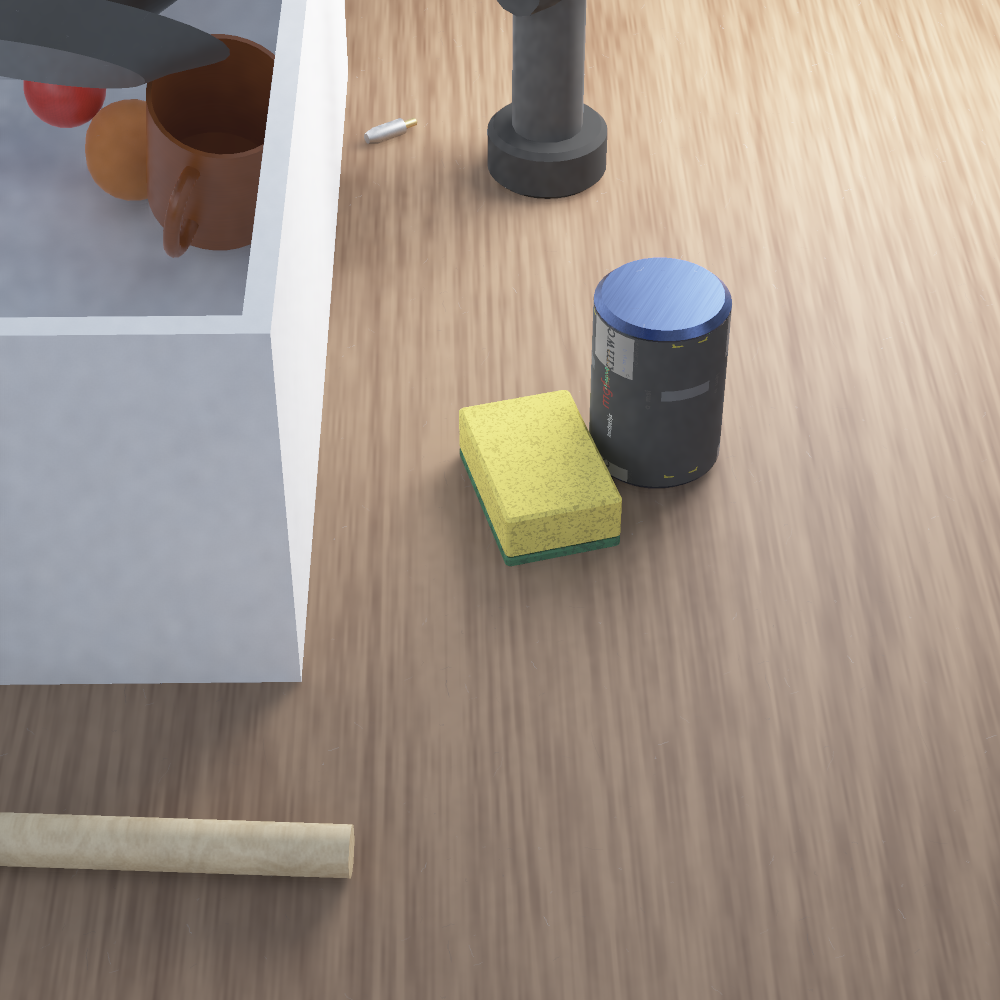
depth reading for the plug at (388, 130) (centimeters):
146.5
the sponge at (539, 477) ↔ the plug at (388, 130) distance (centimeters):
40.1
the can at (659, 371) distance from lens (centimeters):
114.3
